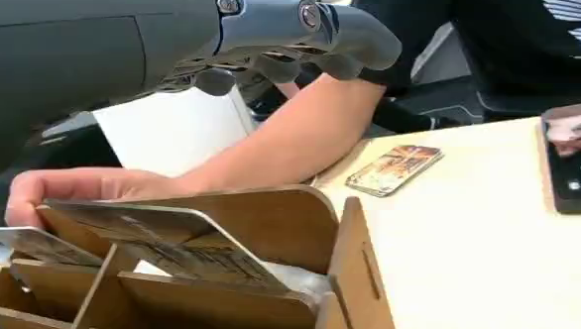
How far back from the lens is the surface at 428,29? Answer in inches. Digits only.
20.7
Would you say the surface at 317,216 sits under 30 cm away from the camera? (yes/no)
yes
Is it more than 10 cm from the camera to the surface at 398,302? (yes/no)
yes
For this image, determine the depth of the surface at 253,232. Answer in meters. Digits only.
0.164
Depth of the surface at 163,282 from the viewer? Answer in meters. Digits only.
0.158
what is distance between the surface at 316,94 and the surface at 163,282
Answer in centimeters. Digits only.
34.7
